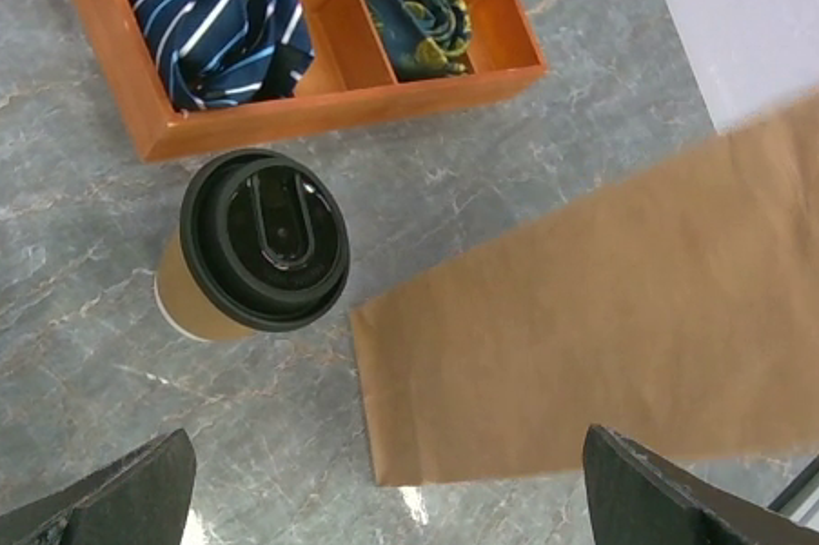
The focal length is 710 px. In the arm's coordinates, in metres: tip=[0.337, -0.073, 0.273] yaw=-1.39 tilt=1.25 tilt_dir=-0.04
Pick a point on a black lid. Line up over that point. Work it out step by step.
Black lid: at (264, 231)
Going straight down, the gripper lands at: (109, 523)
Error right in the image ~ 0.032 m
Error up in the image ~ 0.127 m
Image right, in the arm's axes = (cos(yaw), sin(yaw)) = (cos(-1.39), sin(-1.39)) = (0.180, -0.984)
Image up, in the arm's axes = (-sin(yaw), cos(yaw)) = (0.984, 0.180)
Move = error right * image right + error up * image up = 0.032 * (0.180, -0.984) + 0.127 * (0.984, 0.180) = (0.131, -0.009) m
Target = tip + move = (0.337, -0.073) + (0.131, -0.009) = (0.468, -0.082) m
Distance to move = sqrt(0.131**2 + (-0.009)**2) = 0.131 m
Already lined up (within 0.02 m)? 0.131 >= 0.02, so no
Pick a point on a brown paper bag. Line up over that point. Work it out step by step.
Brown paper bag: at (703, 307)
Going straight down, the gripper lands at: (109, 523)
Error right in the image ~ 0.158 m
Error up in the image ~ 0.072 m
Image right, in the arm's axes = (cos(yaw), sin(yaw)) = (cos(-1.39), sin(-1.39)) = (0.180, -0.984)
Image up, in the arm's axes = (-sin(yaw), cos(yaw)) = (0.984, 0.180)
Move = error right * image right + error up * image up = 0.158 * (0.180, -0.984) + 0.072 * (0.984, 0.180) = (0.099, -0.143) m
Target = tip + move = (0.337, -0.073) + (0.099, -0.143) = (0.436, -0.216) m
Distance to move = sqrt(0.099**2 + (-0.143)**2) = 0.174 m
Already lined up (within 0.02 m)? 0.174 >= 0.02, so no
